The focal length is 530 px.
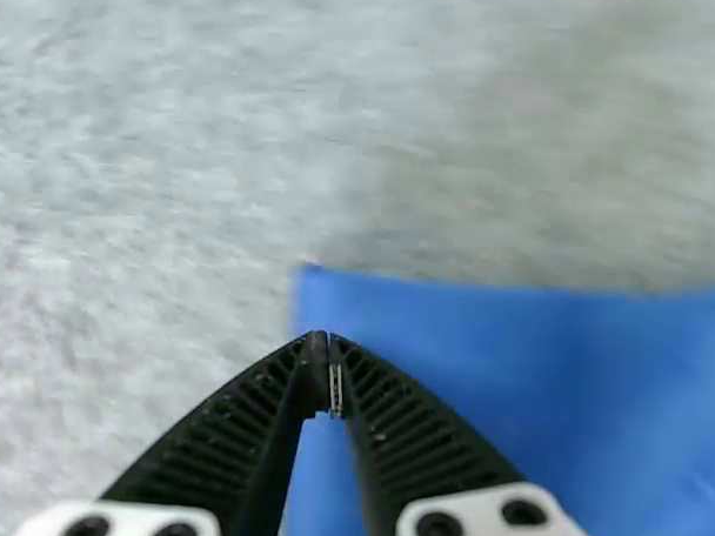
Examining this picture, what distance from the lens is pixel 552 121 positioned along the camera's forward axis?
6.31 inches

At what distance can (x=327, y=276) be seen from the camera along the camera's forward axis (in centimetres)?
14.8

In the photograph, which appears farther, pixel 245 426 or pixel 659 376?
pixel 659 376

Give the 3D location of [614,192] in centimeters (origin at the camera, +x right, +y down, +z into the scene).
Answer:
(7.9, -2.3, 16.6)

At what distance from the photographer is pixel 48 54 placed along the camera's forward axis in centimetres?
14.3

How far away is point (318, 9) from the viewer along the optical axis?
0.147m

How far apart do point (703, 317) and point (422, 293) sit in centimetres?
7.7

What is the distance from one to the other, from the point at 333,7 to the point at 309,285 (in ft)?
0.254

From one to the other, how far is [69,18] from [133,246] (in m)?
0.063

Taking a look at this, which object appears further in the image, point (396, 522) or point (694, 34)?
point (694, 34)

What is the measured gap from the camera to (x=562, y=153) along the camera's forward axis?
6.40 inches

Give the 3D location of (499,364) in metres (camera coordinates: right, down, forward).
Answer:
(0.038, 0.026, 0.144)

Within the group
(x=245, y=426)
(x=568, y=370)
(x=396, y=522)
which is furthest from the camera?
(x=568, y=370)

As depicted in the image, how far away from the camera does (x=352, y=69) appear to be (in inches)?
5.97

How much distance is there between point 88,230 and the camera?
154 millimetres

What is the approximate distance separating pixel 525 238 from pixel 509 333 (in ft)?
0.122

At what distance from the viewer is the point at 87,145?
0.489 feet

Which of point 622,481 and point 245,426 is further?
point 622,481

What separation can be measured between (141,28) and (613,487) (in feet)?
0.588

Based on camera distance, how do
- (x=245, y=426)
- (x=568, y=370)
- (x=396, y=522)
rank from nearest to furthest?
(x=396, y=522), (x=245, y=426), (x=568, y=370)

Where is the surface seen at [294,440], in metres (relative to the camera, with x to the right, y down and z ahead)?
(-0.013, 0.035, 0.110)

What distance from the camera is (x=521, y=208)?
0.165m

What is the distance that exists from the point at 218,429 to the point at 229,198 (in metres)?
0.079
